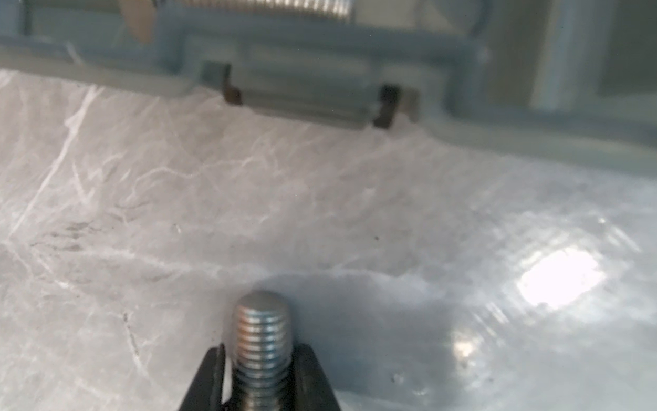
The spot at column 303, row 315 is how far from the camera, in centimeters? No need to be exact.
10cm
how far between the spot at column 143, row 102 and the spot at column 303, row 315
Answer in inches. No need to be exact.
3in
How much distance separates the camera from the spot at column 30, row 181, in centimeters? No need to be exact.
10cm
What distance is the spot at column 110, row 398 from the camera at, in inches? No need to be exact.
4in
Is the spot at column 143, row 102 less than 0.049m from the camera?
no
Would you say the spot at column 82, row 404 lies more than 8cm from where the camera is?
yes
